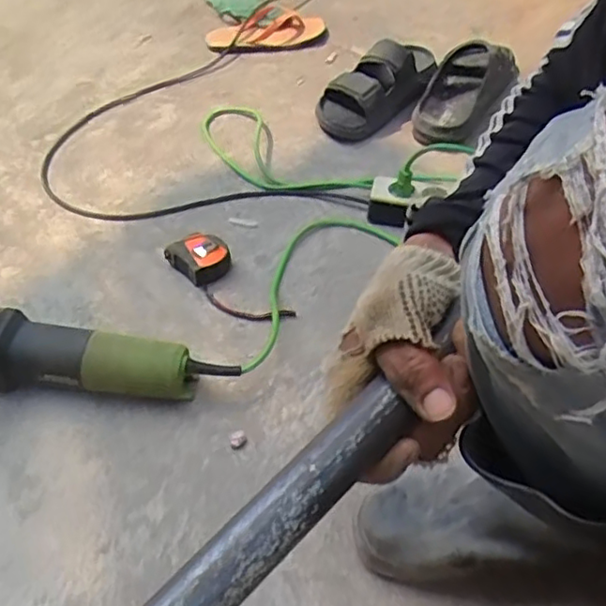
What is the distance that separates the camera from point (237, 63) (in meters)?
1.188

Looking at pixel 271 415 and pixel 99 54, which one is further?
pixel 99 54

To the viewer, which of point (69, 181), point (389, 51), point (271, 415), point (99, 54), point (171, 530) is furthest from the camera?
point (99, 54)

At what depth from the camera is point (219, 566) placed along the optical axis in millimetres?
279

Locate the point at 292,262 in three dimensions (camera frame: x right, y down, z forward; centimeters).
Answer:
(-1.4, -5.3, 83.7)

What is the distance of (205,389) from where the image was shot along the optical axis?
2.286 ft

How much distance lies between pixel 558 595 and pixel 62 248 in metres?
0.700

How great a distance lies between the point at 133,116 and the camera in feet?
3.468

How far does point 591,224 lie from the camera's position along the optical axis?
202mm

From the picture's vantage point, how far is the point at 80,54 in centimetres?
117.2

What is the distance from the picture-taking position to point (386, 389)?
328 millimetres

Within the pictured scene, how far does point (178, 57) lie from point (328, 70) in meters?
0.278

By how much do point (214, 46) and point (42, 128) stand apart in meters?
0.372

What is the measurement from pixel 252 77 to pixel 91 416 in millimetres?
737

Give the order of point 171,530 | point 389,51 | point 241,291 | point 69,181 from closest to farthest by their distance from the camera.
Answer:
1. point 171,530
2. point 241,291
3. point 69,181
4. point 389,51

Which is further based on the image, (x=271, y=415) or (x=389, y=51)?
(x=389, y=51)

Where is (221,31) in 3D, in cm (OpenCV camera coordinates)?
(-15.6, -52.1, 122.8)

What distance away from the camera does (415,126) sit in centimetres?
102.6

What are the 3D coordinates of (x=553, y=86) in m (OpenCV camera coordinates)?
(0.166, -0.143, 0.424)

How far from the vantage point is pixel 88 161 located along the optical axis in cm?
98.3

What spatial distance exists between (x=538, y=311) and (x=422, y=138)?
83.1 centimetres

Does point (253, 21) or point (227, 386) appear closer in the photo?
point (227, 386)

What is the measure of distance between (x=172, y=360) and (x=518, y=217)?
489 millimetres
